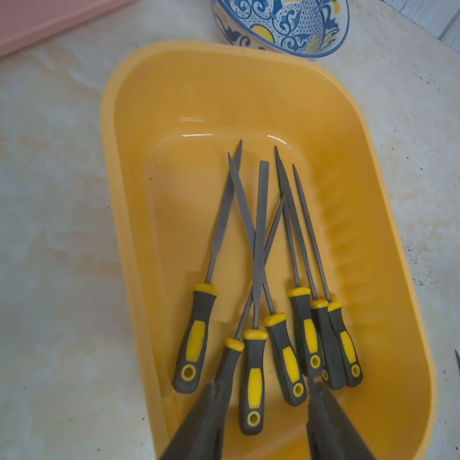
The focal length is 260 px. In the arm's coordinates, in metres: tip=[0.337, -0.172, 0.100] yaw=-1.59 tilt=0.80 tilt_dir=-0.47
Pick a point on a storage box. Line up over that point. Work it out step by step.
Storage box: at (380, 199)
Where the gripper would land: (207, 353)
Gap right in the image ~ 0.102 m
Gap up in the image ~ 0.092 m
Image right, in the arm's axes = (cos(yaw), sin(yaw)) = (cos(-1.59), sin(-1.59)) = (-0.019, -1.000)
Image up, in the arm's axes = (-sin(yaw), cos(yaw)) = (1.000, -0.019)
Move = gap right * image right + gap up * image up = 0.102 * (-0.019, -1.000) + 0.092 * (1.000, -0.019) = (0.090, -0.104) m
Target = tip + move = (0.337, -0.172) + (0.090, -0.104) = (0.427, -0.276) m
Length of the move = sqrt(0.090**2 + (-0.104)**2) = 0.138 m
Lined up before moving (within 0.02 m)? 0.138 >= 0.02, so no
